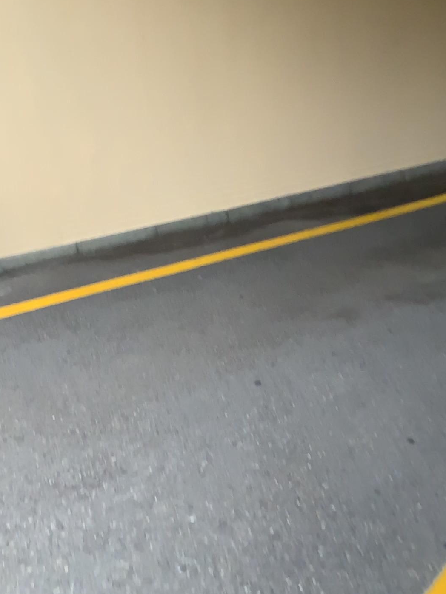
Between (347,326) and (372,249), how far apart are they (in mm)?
1313

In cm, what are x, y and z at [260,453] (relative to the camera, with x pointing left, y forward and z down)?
(-13, 230, 53)

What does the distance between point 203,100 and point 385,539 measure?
3801 millimetres

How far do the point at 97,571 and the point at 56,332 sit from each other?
1.79 m

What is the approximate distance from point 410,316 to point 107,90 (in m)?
2.59

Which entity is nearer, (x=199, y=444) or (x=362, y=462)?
(x=362, y=462)

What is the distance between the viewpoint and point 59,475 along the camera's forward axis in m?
2.25

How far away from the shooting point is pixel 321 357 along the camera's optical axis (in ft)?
9.73

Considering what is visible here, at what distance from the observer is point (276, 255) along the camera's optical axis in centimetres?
448

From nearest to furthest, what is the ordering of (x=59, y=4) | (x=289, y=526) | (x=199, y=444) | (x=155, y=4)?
1. (x=289, y=526)
2. (x=199, y=444)
3. (x=59, y=4)
4. (x=155, y=4)

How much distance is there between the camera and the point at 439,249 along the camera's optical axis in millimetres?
4371

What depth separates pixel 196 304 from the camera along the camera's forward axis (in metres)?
3.71

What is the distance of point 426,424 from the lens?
2.40m

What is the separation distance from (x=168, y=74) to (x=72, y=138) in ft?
2.77

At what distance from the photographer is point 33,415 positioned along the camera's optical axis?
2.65 m

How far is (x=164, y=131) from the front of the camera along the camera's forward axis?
4.89 m

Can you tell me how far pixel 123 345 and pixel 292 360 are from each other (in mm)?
834

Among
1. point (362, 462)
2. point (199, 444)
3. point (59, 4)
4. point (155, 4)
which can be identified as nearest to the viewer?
point (362, 462)

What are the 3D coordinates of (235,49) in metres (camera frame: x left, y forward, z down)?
(-0.09, 4.98, -1.84)

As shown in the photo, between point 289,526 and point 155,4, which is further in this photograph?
point 155,4

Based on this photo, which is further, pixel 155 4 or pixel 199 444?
pixel 155 4

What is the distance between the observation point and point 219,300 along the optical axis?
3735mm

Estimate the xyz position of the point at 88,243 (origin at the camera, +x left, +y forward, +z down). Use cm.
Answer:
(96, 478, -38)
